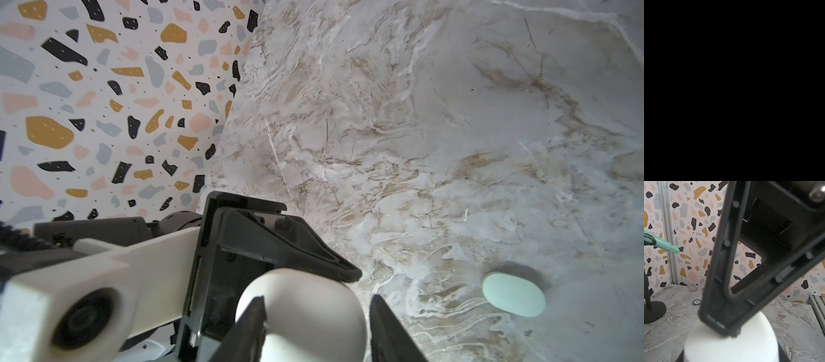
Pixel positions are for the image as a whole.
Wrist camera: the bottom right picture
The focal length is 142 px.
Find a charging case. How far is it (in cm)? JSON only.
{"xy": [730, 353], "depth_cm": 6.1}
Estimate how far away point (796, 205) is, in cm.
6.5
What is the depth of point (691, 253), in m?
0.786
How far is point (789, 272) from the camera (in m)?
0.062
